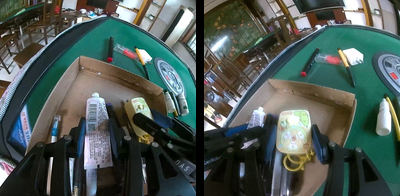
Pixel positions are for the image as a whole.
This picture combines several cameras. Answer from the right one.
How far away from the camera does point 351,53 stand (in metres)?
0.201

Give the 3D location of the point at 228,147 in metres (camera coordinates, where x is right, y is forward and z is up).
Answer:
(-0.074, 0.063, -0.050)

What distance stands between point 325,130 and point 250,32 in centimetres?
325.3

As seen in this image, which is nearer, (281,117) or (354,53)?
(281,117)

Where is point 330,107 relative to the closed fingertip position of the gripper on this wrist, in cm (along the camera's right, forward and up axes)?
(5.9, 2.7, 2.7)

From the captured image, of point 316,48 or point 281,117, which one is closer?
point 281,117

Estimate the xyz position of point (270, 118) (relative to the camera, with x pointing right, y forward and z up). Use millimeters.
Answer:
(-54, 154, -36)

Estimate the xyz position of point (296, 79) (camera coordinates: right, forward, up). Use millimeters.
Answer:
(-14, 240, 49)

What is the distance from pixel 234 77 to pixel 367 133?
2.203 meters

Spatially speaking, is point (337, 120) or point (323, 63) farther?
point (323, 63)

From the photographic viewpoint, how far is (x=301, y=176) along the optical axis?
0.096 metres

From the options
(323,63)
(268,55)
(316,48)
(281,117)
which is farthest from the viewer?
(268,55)

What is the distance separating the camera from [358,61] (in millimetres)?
195

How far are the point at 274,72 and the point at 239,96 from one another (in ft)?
2.099

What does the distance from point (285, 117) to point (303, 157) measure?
6.0 centimetres

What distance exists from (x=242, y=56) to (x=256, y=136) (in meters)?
2.802

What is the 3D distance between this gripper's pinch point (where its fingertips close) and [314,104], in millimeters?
61

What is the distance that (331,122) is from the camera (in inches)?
5.43

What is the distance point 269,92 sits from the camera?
22.7 cm

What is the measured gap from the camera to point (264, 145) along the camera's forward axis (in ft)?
0.242

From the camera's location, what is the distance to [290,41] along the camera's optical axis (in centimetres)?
123.3

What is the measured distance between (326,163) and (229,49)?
9.843ft

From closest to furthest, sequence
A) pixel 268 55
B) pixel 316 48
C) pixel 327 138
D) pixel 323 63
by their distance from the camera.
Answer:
pixel 327 138, pixel 323 63, pixel 316 48, pixel 268 55

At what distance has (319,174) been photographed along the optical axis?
0.307 ft

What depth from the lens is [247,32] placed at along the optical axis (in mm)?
1966

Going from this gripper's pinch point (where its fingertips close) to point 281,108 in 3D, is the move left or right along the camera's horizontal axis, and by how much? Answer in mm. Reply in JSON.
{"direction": "left", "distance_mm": 31}

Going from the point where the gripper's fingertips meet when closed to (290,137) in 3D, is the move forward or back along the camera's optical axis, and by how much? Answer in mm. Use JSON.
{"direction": "back", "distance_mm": 20}
